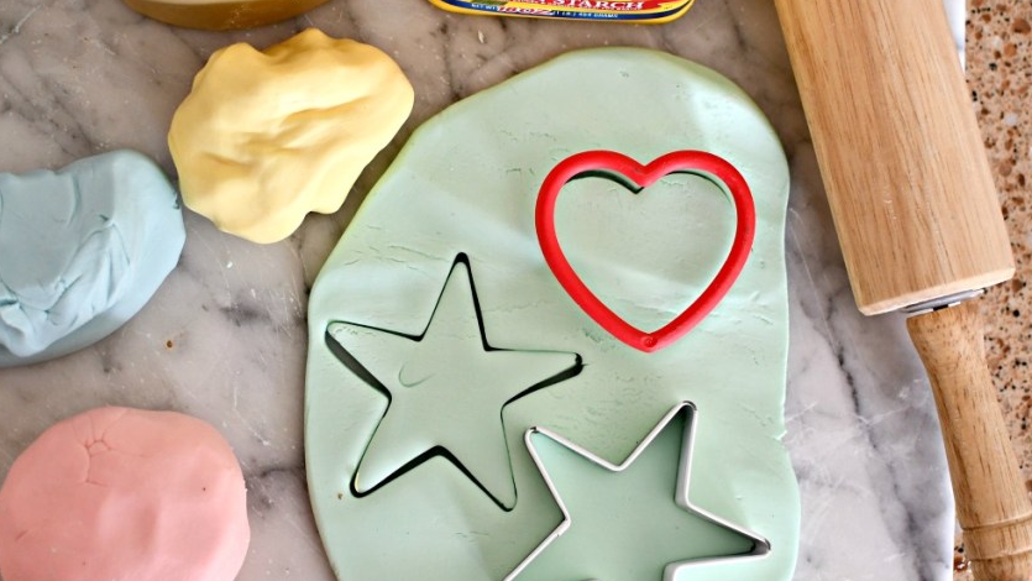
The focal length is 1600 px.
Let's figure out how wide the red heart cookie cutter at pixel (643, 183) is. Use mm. 67 mm
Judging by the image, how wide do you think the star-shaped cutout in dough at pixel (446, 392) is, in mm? 77 mm
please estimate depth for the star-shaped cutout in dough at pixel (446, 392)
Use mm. 506 mm
